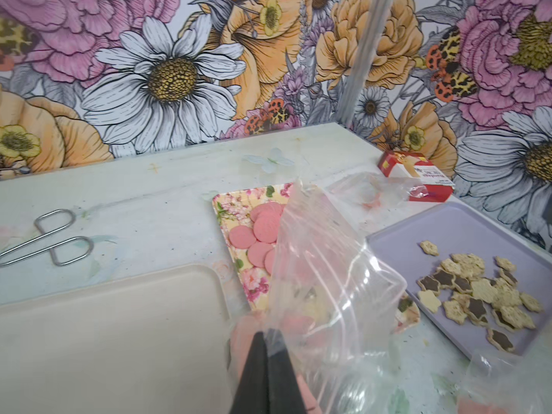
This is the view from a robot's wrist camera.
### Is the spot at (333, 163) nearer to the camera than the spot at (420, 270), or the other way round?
the spot at (420, 270)

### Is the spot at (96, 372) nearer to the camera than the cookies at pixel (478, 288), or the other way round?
the spot at (96, 372)

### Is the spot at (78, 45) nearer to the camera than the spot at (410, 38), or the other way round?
the spot at (78, 45)

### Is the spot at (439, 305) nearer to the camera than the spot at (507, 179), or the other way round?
the spot at (439, 305)

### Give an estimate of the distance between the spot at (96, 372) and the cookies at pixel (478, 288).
approx. 49.8 centimetres

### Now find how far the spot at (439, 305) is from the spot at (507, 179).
approx. 43.9 centimetres

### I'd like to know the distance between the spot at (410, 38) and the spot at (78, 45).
approx. 76.2 centimetres

